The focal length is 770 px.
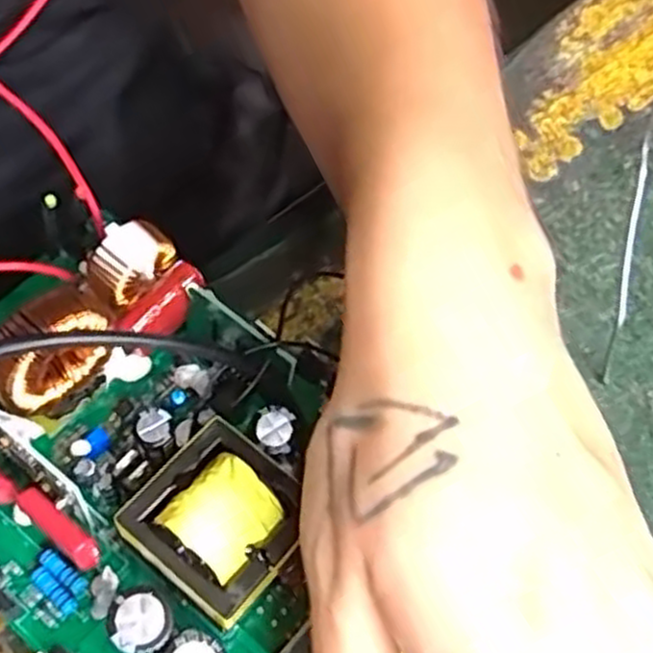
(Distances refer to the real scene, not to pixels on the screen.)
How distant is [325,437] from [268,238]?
13.6 centimetres

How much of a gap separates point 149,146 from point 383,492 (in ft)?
0.938

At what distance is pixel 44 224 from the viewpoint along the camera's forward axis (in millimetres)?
331

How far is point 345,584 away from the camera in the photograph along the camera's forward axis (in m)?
0.164

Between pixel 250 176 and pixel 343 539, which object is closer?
pixel 343 539

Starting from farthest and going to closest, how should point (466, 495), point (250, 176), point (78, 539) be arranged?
point (250, 176) → point (78, 539) → point (466, 495)

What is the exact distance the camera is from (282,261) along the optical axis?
11.80 inches

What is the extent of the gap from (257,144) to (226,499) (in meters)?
0.288

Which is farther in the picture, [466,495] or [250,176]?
[250,176]

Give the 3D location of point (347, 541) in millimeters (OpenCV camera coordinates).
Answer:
(4, 47, 164)

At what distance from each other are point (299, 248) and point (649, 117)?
167 millimetres

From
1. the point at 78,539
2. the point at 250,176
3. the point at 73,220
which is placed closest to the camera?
the point at 78,539

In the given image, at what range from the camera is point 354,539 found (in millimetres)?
163

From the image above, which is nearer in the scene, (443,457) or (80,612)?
(443,457)

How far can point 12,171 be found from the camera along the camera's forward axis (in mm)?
320

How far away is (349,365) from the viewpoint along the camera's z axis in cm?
18.5

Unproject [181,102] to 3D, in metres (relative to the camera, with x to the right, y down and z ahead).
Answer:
(-0.078, -0.118, 0.420)

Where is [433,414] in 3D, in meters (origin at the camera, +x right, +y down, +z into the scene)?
(0.023, 0.020, 0.168)

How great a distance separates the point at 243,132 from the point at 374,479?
0.324 m

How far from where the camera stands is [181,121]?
41.8 centimetres

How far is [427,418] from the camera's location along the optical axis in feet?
0.553

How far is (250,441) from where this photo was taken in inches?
9.09

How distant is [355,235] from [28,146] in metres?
0.188
